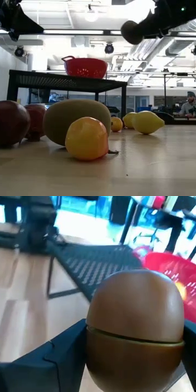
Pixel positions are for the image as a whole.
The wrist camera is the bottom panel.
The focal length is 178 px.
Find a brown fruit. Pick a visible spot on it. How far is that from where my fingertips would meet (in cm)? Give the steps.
Where the fingertips would meet: pixel (135, 324), depth ≈ 10.9 cm
Brown fruit: pixel (136, 324), depth ≈ 7.4 cm
Forward = object depth - fingertip depth = 7.4 - 10.9 = -3.5 cm
Right of the fingertips ≈ -0.3 cm
Down from the fingertips ≈ -0.6 cm
Distance = sqrt(forward^2 + right^2 + down^2) = sqrt((-3.5)^2 + (-0.3)^2 + (-0.6)^2) = 3.6 cm
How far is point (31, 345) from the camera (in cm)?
33.2
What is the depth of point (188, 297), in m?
0.33
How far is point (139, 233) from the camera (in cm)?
340.7
